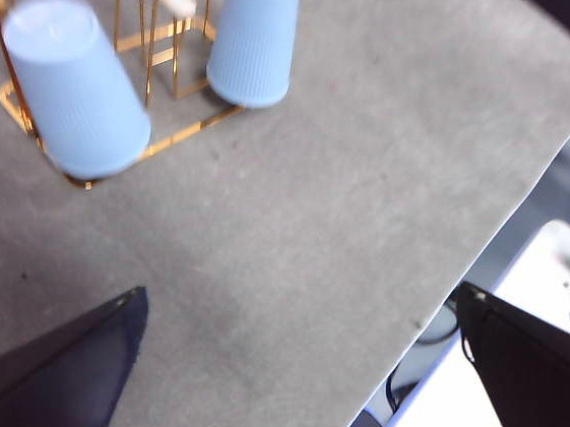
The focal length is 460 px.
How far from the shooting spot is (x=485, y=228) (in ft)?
1.656

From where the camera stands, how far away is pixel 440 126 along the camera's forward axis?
0.572 metres

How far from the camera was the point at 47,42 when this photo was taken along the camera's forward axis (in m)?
0.301

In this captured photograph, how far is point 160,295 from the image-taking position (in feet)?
1.260

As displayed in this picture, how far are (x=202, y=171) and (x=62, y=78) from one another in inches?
6.53

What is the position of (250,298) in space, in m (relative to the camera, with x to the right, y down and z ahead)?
(-0.030, 0.073, 0.401)

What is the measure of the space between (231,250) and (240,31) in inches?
7.51

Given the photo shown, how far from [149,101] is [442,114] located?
1.171ft

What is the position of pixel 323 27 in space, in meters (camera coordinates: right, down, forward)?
(0.052, -0.249, 0.614)

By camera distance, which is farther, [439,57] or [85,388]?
[439,57]

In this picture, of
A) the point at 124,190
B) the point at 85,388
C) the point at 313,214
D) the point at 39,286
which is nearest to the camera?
the point at 85,388

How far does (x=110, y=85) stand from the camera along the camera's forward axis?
0.336 m

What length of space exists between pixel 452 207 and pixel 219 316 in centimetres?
28.5

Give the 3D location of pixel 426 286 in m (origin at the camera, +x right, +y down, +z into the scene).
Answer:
(0.138, 0.071, 0.449)

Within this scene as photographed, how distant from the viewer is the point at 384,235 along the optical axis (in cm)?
46.8

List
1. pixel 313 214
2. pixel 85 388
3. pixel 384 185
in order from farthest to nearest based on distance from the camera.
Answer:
pixel 384 185 > pixel 313 214 > pixel 85 388

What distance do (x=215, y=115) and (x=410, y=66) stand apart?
29.0 cm

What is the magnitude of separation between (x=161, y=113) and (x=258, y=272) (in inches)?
7.77

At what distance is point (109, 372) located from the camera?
0.366 ft

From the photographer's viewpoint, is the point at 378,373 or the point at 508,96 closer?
the point at 378,373

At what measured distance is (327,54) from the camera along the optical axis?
589mm

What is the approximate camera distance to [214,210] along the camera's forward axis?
43.6 centimetres

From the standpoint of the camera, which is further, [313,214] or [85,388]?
[313,214]
